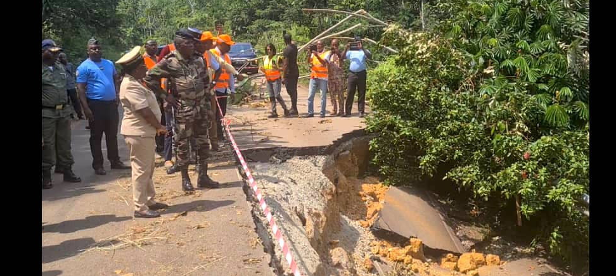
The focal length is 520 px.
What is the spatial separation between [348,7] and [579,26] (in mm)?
14265

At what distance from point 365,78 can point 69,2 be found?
1005 cm

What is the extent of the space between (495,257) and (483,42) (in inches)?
125

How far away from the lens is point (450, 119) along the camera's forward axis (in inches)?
294

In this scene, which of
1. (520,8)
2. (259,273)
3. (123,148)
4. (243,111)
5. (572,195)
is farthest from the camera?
(243,111)

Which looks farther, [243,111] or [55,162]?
[243,111]

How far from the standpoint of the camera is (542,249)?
7735 millimetres

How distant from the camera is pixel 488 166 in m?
7.11

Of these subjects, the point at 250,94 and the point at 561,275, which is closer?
the point at 561,275

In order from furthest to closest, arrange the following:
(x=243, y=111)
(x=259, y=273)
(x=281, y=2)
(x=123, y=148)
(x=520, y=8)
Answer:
1. (x=281, y=2)
2. (x=243, y=111)
3. (x=123, y=148)
4. (x=520, y=8)
5. (x=259, y=273)

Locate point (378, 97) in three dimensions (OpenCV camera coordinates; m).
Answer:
(1.13, -0.66, 8.42)

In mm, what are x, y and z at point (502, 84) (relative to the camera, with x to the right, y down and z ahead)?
(2685, -738, 7150)

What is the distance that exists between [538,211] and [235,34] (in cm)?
2908

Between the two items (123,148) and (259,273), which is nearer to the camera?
(259,273)

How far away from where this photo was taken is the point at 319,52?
37.3ft

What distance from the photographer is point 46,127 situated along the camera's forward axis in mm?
6333

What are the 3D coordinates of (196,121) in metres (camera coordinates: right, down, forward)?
(-1.21, -0.18, 5.70)

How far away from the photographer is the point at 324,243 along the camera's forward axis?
600 cm

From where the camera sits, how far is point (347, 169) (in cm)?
880

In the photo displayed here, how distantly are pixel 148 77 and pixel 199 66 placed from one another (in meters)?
0.57

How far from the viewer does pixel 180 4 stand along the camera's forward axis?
42950 millimetres

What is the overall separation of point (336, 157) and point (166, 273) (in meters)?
5.01

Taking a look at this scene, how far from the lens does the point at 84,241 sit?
4.57 metres
